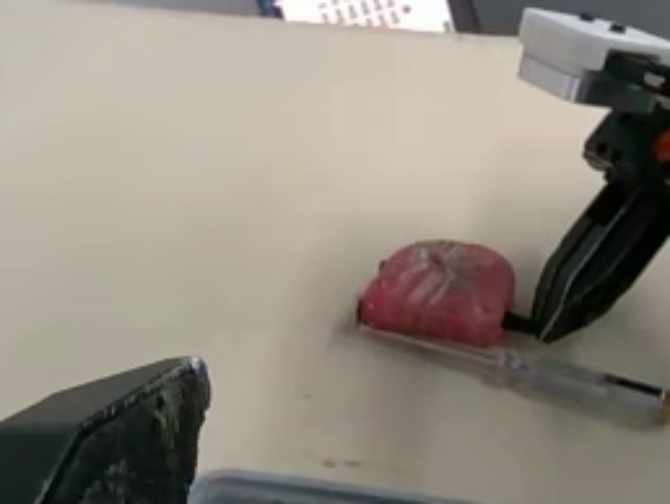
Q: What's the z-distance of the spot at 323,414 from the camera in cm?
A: roughly 37.7 centimeters
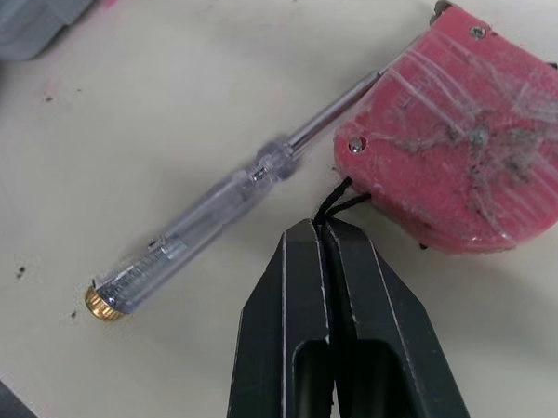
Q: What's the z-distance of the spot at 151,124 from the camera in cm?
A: roughly 12.7 centimeters
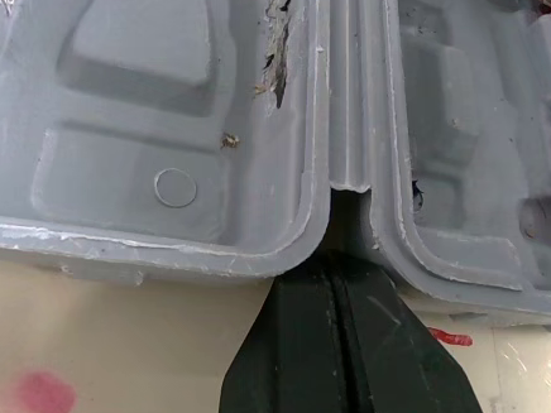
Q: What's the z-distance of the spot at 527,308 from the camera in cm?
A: roughly 9.1 centimeters
